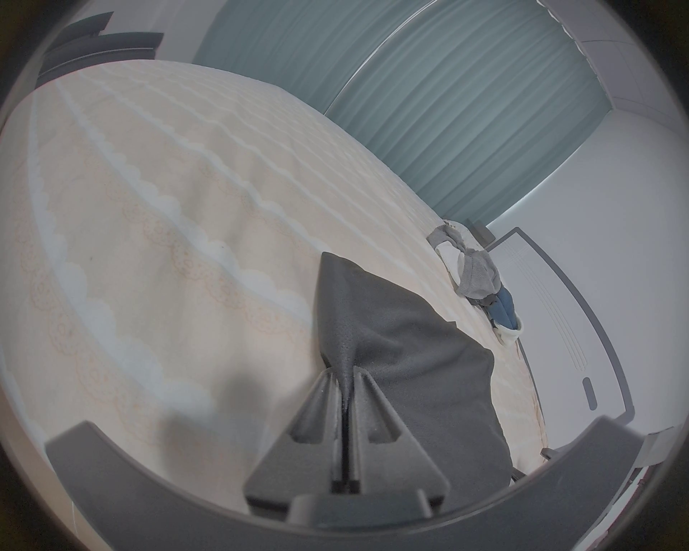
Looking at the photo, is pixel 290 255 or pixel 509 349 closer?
pixel 290 255

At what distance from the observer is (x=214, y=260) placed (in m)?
0.100

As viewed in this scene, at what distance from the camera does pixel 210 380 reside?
6.6 cm

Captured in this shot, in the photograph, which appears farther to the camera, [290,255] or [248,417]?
[290,255]

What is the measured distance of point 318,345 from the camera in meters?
0.114

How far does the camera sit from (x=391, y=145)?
1.260 metres

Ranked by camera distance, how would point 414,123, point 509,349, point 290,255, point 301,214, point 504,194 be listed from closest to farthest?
point 290,255 → point 301,214 → point 509,349 → point 414,123 → point 504,194

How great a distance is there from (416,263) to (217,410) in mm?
321

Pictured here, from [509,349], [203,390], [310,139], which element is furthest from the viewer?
[509,349]

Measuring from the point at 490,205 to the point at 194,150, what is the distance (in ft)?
6.570

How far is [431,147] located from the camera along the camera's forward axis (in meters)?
1.199

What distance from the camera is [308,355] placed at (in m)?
0.106

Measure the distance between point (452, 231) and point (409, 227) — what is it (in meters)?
0.186

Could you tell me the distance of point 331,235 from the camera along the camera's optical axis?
195 mm

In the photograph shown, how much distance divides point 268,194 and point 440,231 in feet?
1.595

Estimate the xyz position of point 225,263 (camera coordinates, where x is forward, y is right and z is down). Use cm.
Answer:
(10.4, -7.4, -0.8)

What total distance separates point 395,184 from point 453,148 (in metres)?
0.987

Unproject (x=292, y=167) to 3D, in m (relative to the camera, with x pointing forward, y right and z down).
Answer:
(0.232, -0.071, -0.150)

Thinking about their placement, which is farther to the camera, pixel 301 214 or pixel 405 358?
pixel 301 214

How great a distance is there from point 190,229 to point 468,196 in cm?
187.3

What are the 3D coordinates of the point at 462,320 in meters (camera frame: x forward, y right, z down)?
(0.319, 0.229, 0.087)

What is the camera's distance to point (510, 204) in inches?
51.24

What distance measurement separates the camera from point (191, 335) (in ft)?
0.233
